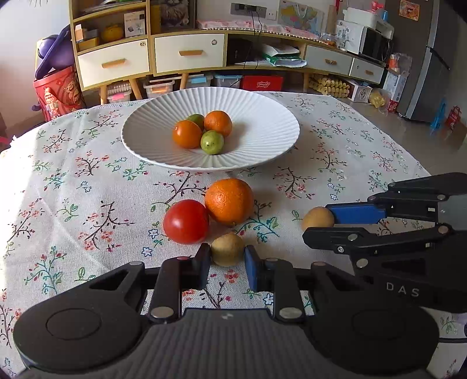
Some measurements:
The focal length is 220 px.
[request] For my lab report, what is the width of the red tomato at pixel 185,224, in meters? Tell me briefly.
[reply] roughly 0.036 meters
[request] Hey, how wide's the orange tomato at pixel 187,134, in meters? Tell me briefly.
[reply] roughly 0.034 meters
